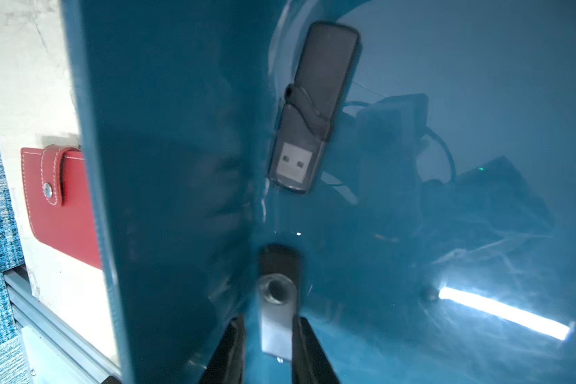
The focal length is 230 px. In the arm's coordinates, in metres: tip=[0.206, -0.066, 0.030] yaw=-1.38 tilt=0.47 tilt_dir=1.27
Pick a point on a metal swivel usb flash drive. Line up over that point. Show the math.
Metal swivel usb flash drive: at (277, 301)
Spot straight below the gripper: (275, 322)
Offset right in the image ≈ 0.002 m
Offset up in the image ≈ 0.010 m
Image right, in the arm's axes = (cos(yaw), sin(yaw)) = (cos(-1.38), sin(-1.38)) = (0.190, -0.982)
Image up, in the arm's axes = (-sin(yaw), cos(yaw)) = (0.982, 0.190)
Move = offset right × image right + offset up × image up = 0.002 × (0.190, -0.982) + 0.010 × (0.982, 0.190) = (0.010, 0.000) m
Goal = tip + move = (0.206, -0.066) + (0.010, 0.000) = (0.216, -0.066) m
Length of the move = √(0.010² + 0.000²) = 0.010 m
Lined up before moving (within 0.02 m)? 0.010 < 0.02, so yes
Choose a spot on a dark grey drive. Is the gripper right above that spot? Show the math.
Dark grey drive: at (310, 106)
Spot straight below the gripper: (275, 322)
Offset right in the image ≈ 0.012 m
Offset up in the image ≈ 0.081 m
Image right, in the arm's axes = (cos(yaw), sin(yaw)) = (cos(-1.38), sin(-1.38)) = (0.190, -0.982)
Image up, in the arm's axes = (-sin(yaw), cos(yaw)) = (0.982, 0.190)
Move = offset right × image right + offset up × image up = 0.012 × (0.190, -0.982) + 0.081 × (0.982, 0.190) = (0.082, 0.004) m
Goal = tip + move = (0.206, -0.066) + (0.082, 0.004) = (0.288, -0.062) m
Length of the move = √(0.082² + 0.004²) = 0.082 m
Lined up (within 0.02 m)? 0.082 ≥ 0.02, so no
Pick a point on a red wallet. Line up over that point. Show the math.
Red wallet: at (59, 205)
Spot straight below the gripper: (275, 322)
Offset right in the image ≈ -0.153 m
Offset up in the image ≈ 0.033 m
Image right, in the arm's axes = (cos(yaw), sin(yaw)) = (cos(-1.38), sin(-1.38)) = (0.190, -0.982)
Image up, in the arm's axes = (-sin(yaw), cos(yaw)) = (0.982, 0.190)
Move = offset right × image right + offset up × image up = -0.153 × (0.190, -0.982) + 0.033 × (0.982, 0.190) = (0.003, 0.157) m
Goal = tip + move = (0.206, -0.066) + (0.003, 0.157) = (0.209, 0.091) m
Length of the move = √(0.003² + 0.157²) = 0.157 m
Lined up before moving (within 0.02 m)? 0.157 ≥ 0.02, so no
